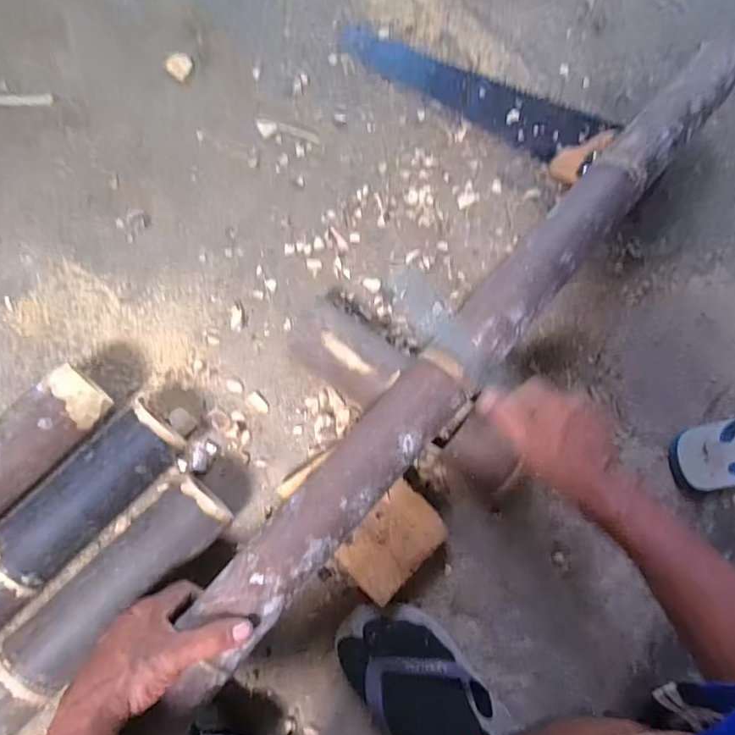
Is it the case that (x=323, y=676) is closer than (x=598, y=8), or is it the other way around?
(x=323, y=676)

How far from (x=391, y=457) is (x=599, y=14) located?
72.0 centimetres

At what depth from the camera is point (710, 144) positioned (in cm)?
73.7

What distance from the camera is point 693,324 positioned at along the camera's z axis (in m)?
0.673

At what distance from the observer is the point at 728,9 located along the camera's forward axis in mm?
784

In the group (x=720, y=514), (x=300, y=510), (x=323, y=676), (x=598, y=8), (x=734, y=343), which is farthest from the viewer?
(x=598, y=8)

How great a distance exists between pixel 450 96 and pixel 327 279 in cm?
30.2

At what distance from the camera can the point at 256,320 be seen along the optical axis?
0.621 metres

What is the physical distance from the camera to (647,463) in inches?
24.11

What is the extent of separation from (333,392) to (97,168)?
1.216 feet

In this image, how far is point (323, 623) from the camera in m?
0.536

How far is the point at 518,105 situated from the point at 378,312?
13.54 inches

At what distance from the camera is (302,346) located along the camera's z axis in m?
0.571

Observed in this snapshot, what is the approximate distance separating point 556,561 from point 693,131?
557 mm

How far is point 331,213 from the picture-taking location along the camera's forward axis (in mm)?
669

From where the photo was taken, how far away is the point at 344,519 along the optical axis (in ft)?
1.538

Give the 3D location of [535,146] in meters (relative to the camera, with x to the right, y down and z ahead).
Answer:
(0.229, -0.288, 0.708)

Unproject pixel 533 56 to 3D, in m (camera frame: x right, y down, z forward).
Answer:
(0.233, -0.418, 0.744)

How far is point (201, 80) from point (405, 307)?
14.64 inches

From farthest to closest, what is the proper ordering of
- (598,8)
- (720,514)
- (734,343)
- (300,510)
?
(598,8)
(734,343)
(720,514)
(300,510)

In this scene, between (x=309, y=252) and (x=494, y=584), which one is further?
(x=309, y=252)

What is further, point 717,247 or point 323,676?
point 717,247

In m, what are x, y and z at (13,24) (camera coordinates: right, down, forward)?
(-0.399, -0.383, 0.669)
